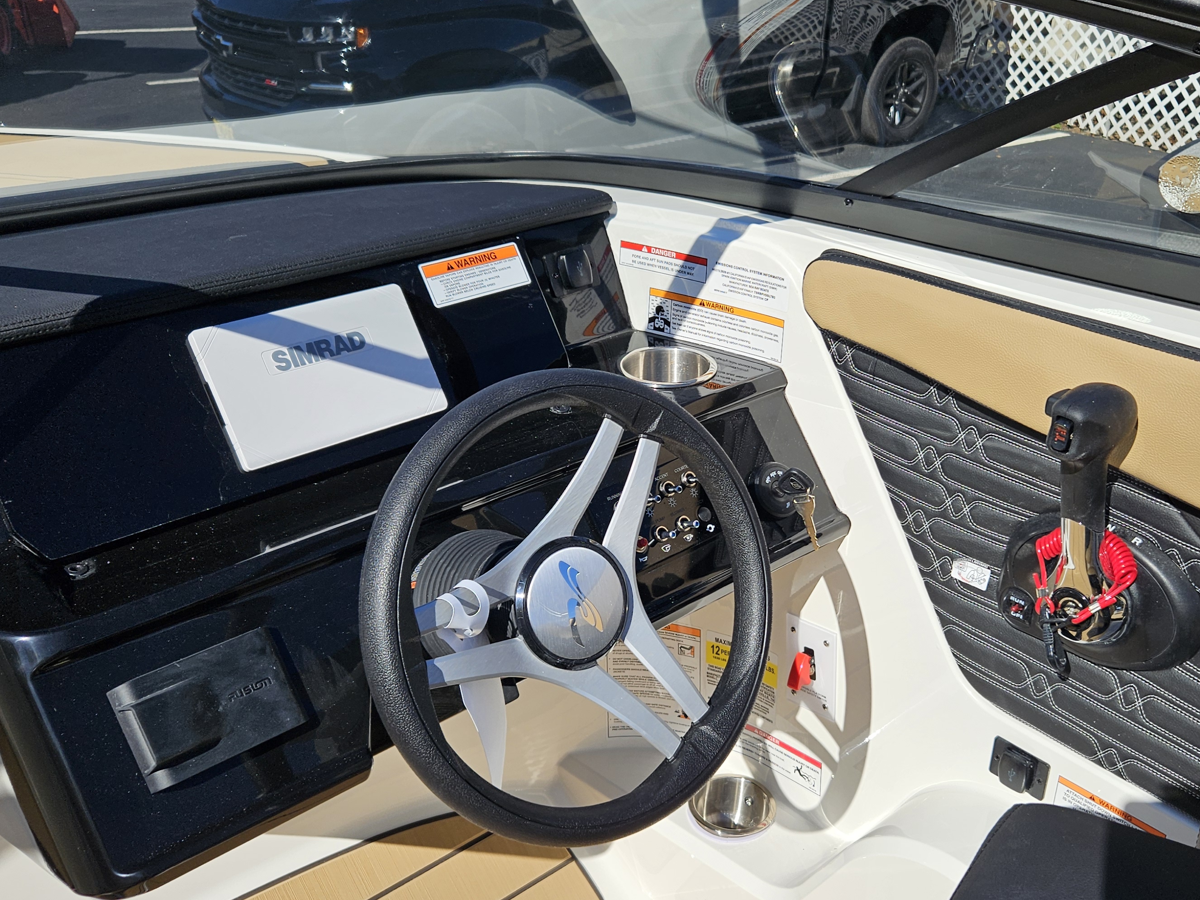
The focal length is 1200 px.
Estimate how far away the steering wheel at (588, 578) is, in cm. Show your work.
Edge pixels: (564, 368), (564, 845)
True size ≈ 36.4 cm
Size in the image = 845 - 368 = 477 px
Depth = focal length × true size / size in the image = 1200 × 36.4 / 477 = 91.6 cm
